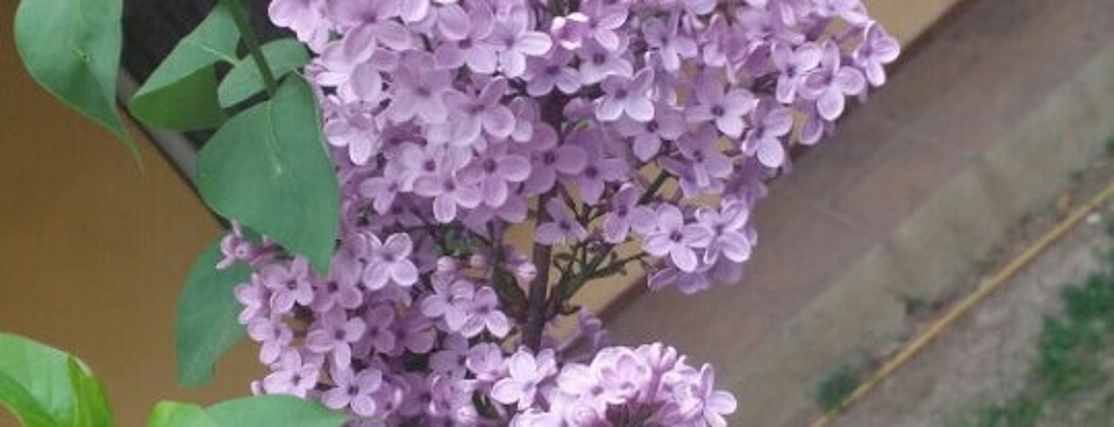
### How wide do my fingers need to spread to hold the green leaf seen at (277, 174), in mm? Tell me briefly.
The green leaf seen at (277, 174) measures 31 millimetres across.

### How wide do my fingers need to spread to hold the individual lilac floret seen at (834, 83), in mm? Tell me briefly.
The individual lilac floret seen at (834, 83) measures 15 millimetres across.

### Distance of the individual lilac floret seen at (834, 83) relative to the green leaf seen at (277, 174), in mm? Use a full sentence.
The estimated distance from the individual lilac floret seen at (834, 83) to the green leaf seen at (277, 174) is 137 millimetres.

